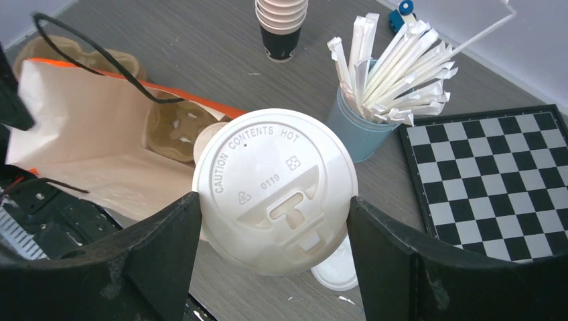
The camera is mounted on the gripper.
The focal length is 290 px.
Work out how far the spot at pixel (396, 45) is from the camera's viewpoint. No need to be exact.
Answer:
Approximately 39 centimetres.
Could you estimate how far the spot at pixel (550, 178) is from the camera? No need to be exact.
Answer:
Approximately 51 centimetres.
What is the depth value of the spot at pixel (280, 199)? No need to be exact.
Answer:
Roughly 14 centimetres.
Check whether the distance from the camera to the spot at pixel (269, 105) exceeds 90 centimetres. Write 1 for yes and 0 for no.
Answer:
0
